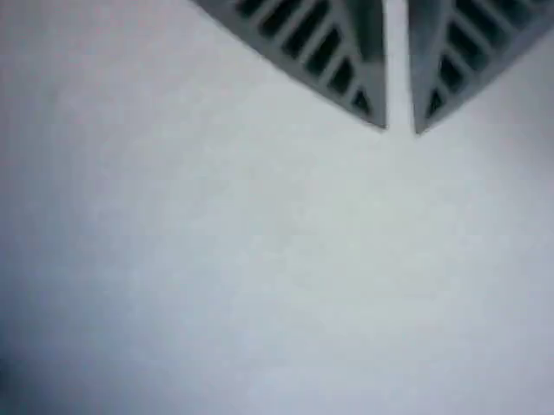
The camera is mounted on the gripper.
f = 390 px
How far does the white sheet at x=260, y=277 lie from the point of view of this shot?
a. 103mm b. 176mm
b.
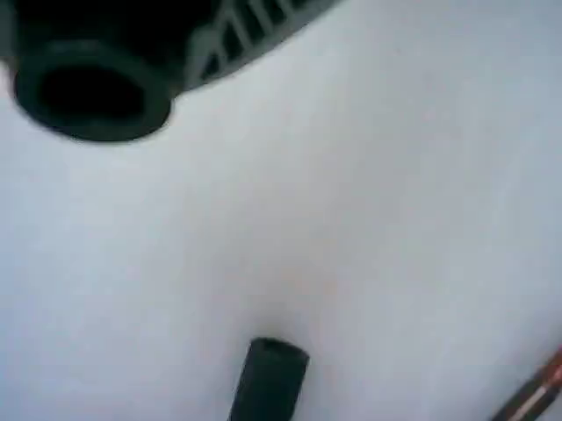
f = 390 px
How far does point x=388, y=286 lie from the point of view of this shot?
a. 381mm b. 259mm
b.
